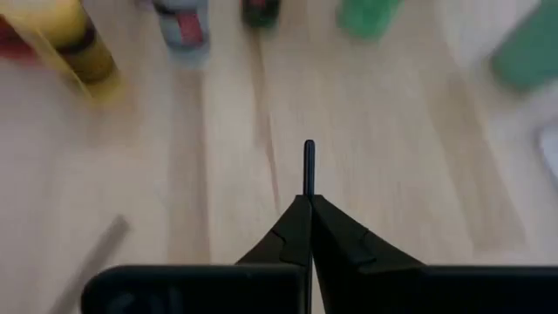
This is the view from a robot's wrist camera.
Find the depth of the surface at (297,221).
8.0 centimetres, roughly.
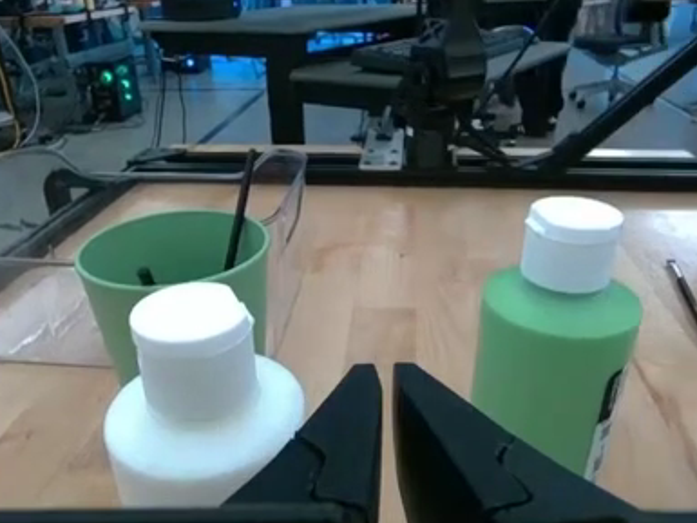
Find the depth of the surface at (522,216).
61.0 centimetres, roughly.
